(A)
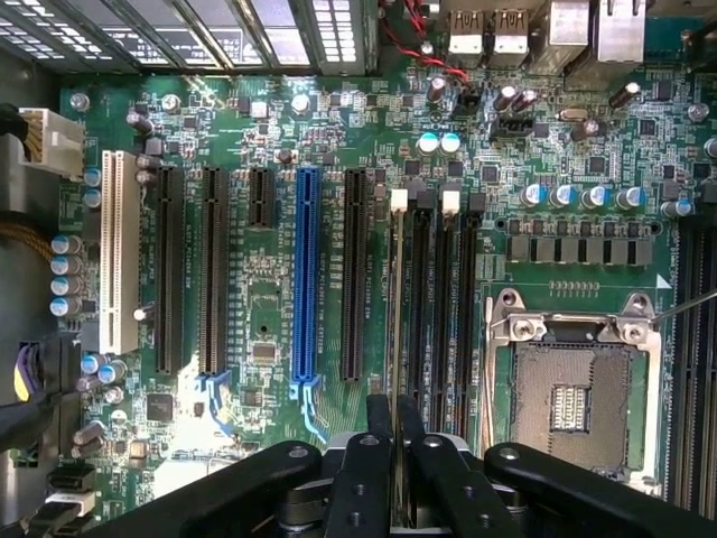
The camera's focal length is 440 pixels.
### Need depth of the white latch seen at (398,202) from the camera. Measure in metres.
0.175

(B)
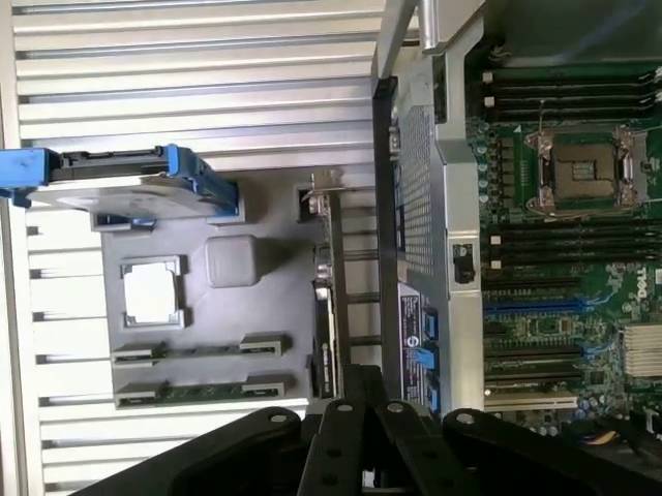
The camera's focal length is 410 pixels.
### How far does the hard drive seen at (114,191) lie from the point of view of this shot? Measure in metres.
0.235

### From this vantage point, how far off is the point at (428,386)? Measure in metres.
0.241

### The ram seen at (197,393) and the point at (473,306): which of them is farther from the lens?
ram seen at (197,393)

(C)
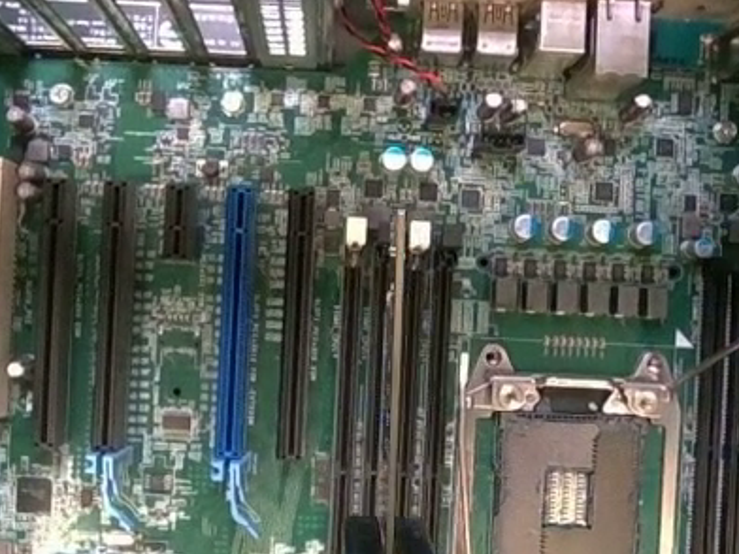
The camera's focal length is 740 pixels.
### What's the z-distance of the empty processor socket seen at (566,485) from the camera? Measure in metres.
0.255

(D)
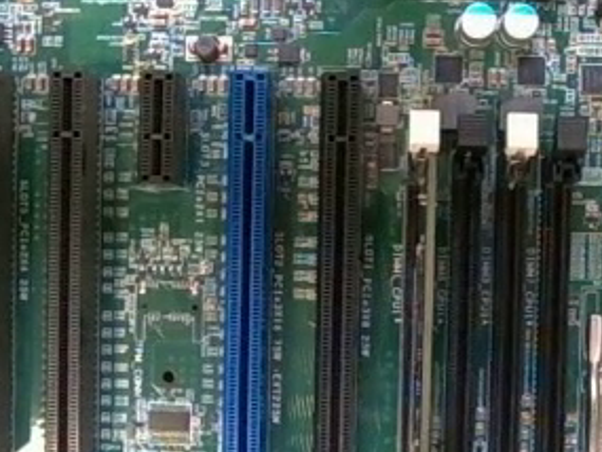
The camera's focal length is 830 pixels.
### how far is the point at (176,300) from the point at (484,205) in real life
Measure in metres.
0.075

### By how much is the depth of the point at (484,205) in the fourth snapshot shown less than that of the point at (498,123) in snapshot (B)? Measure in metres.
0.164

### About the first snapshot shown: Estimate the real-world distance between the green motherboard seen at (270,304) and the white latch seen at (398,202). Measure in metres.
0.073

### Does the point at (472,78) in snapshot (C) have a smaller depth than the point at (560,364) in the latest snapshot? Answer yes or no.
no

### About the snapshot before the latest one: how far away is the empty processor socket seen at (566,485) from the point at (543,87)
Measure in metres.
0.137

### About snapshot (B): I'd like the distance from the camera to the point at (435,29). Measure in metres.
0.206

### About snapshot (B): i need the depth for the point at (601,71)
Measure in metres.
0.348

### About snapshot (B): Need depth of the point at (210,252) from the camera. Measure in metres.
0.229

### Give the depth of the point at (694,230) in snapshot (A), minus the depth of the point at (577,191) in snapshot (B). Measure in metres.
-0.167

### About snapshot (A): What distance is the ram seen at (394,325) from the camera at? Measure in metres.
0.190

